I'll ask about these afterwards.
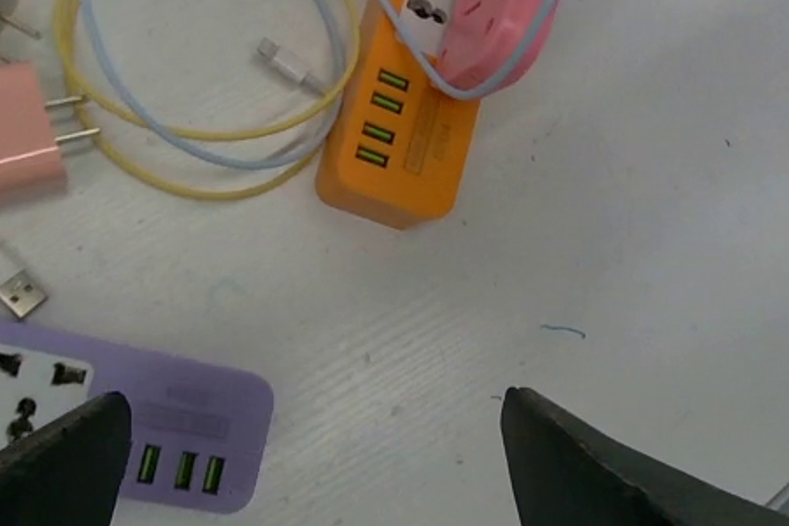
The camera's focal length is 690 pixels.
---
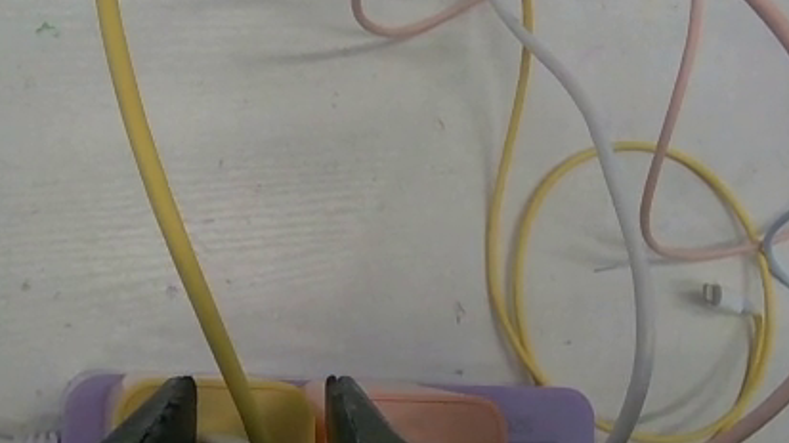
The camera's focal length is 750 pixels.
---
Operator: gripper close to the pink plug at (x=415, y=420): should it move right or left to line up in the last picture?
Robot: Right
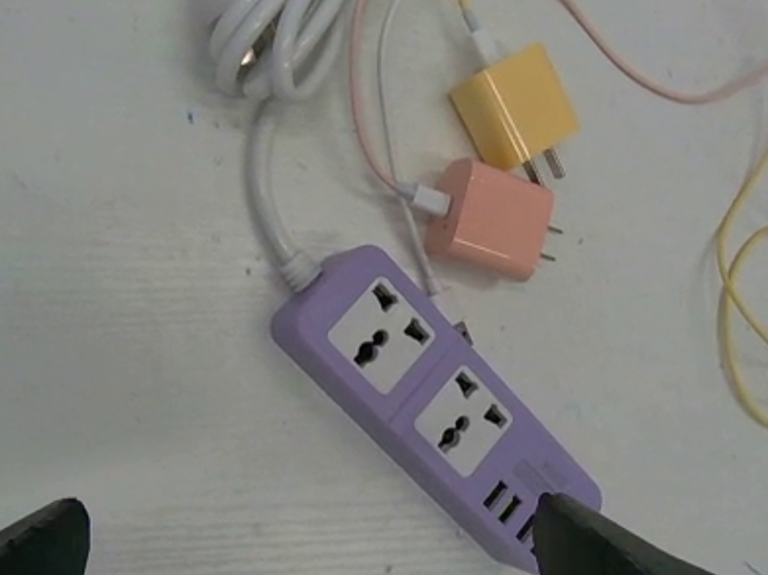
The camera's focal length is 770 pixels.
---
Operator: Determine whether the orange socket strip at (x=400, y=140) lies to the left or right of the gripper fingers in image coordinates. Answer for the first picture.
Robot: Right
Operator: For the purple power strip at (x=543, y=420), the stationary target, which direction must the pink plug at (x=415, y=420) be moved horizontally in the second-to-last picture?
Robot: Right
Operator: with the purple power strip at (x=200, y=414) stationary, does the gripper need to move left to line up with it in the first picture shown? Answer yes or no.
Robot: Yes
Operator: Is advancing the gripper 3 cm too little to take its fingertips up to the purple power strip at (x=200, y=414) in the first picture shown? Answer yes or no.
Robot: Yes
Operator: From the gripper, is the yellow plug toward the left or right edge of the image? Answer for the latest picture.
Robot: Right
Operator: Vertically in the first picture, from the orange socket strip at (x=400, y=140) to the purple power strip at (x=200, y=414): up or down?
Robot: Down
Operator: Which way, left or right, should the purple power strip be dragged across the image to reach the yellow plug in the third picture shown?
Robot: Right
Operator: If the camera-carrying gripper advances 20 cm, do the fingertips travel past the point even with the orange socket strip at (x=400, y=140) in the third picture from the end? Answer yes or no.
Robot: Yes
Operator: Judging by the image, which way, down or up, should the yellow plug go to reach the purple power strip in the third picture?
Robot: Down
